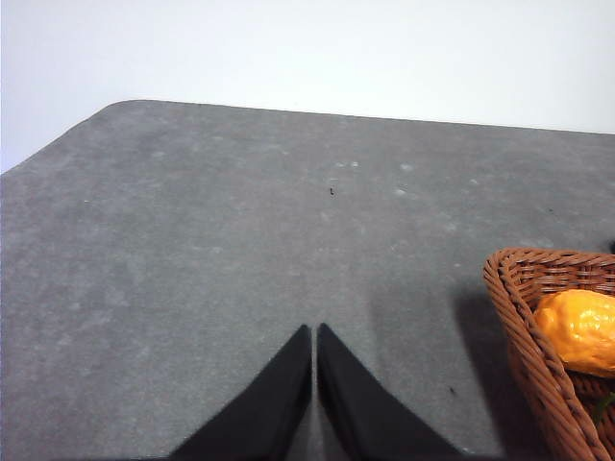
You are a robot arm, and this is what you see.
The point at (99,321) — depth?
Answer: It's 0.296 meters away.
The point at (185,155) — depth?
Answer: It's 0.544 meters away.
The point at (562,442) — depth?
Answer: It's 0.176 meters away.
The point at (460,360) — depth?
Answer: It's 0.289 meters away.
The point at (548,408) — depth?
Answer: It's 0.188 meters away.
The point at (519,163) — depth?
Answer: It's 0.599 meters away.
